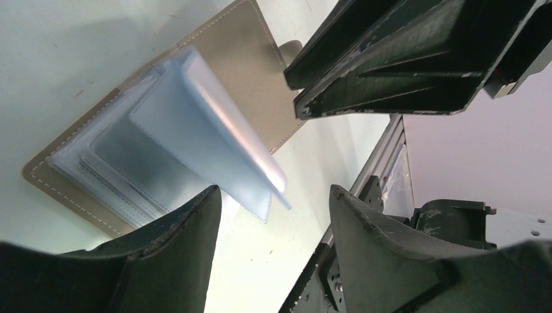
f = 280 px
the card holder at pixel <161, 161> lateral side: left
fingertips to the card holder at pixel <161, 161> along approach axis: 1.2 cm
